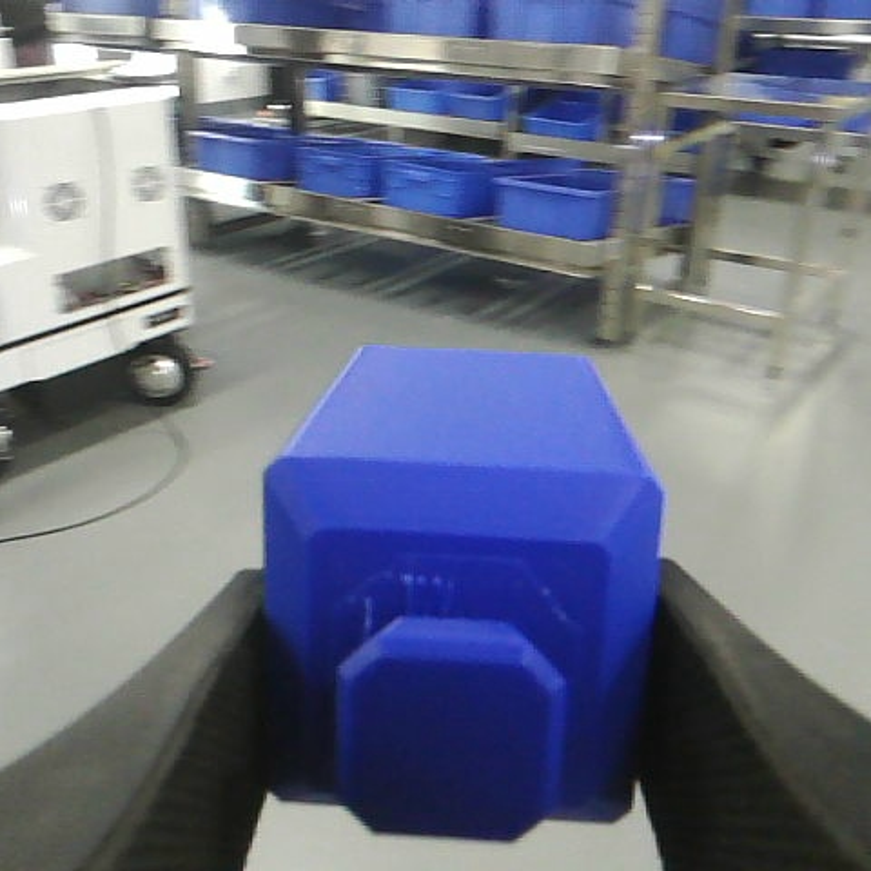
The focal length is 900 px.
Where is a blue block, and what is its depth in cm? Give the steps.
Position in the image: (459, 547)
Opposite edges: (264, 585), (657, 603)
Size in the image = √((657 − 264)² + (603 − 585)²) = 393 px
Actual size ≈ 4.8 cm
Depth = focal length × actual size / size in the image = 900 × 4.8 / 393 = 11.0 cm
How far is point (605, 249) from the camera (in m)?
2.778
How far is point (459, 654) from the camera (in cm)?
9.6
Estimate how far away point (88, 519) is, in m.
2.012
